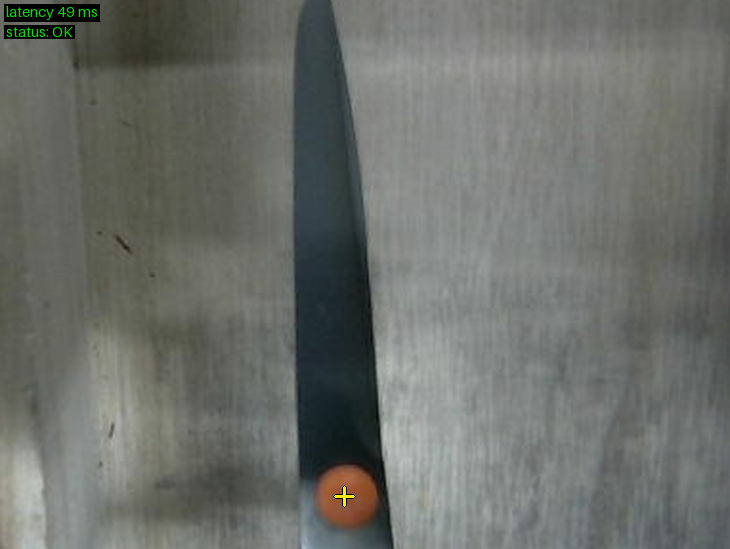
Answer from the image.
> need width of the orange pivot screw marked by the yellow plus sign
1.0 cm
